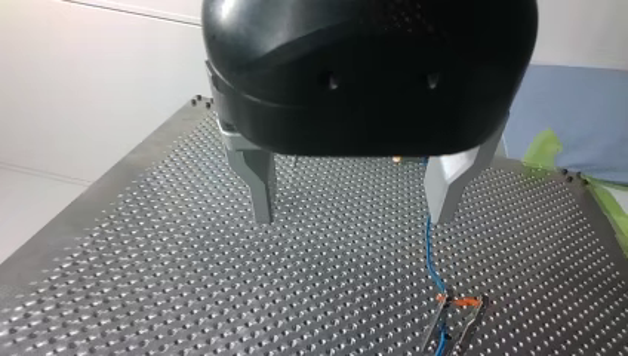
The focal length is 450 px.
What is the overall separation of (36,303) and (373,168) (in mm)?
544

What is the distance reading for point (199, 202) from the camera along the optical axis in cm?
64.4

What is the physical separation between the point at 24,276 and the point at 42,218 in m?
1.305

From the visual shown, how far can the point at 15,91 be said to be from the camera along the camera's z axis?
1.598 meters

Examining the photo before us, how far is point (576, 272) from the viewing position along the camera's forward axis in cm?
63.9

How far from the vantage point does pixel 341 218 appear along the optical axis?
664 mm

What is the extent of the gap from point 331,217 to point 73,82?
1.288m

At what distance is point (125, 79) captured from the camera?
1.498 meters

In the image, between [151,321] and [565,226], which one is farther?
[565,226]

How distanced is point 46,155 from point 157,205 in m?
1.387

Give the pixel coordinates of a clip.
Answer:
[467, 303]

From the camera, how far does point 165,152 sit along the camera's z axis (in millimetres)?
750

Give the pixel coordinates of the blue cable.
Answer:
(428, 257)

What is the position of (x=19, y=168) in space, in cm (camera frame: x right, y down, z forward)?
(-118.6, -9.4, 178.9)

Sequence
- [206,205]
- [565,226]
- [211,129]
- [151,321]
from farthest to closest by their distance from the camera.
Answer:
[211,129], [565,226], [206,205], [151,321]

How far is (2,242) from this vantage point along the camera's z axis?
1.489m

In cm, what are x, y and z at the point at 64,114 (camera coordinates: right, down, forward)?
(-91.2, -27.6, 161.8)

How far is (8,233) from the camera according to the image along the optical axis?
1526mm

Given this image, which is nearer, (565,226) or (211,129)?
(565,226)
